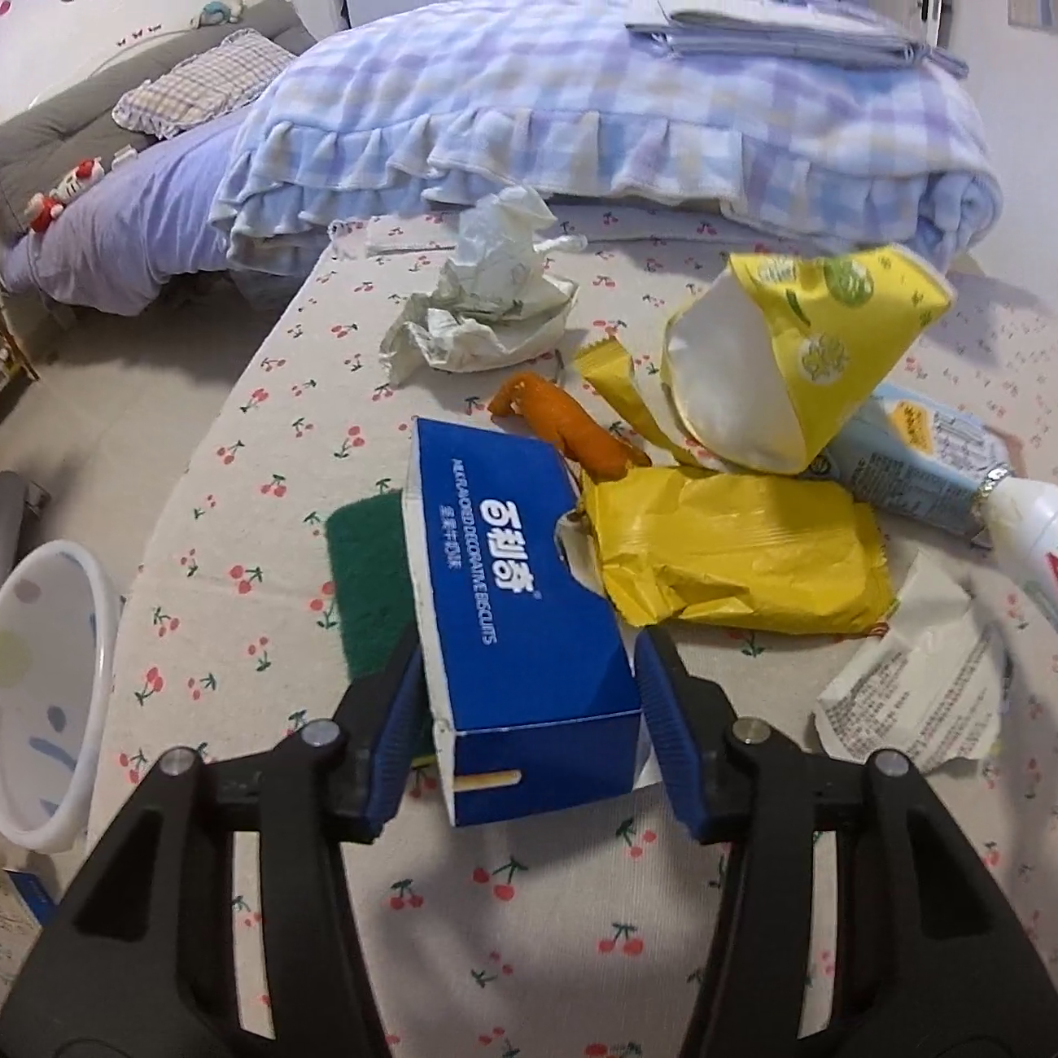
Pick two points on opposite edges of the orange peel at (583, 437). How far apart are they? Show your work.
Physical size ≈ 6.4 cm
Endpoints: (501, 385), (633, 469)
Size in the image = √((633 - 501)² + (469 - 385)²) = 156 px
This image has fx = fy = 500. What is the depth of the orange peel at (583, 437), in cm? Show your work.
Depth = focal length · physical size / size in the image = 500 · 6.4 / 156 = 20.5 cm
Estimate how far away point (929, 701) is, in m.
0.14
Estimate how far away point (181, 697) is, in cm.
15.1
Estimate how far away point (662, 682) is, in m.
0.09
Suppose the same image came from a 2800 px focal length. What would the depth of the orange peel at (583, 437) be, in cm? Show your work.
Depth = focal length · physical size / size in the image = 2800 · 6.4 / 156 = 114.9 cm
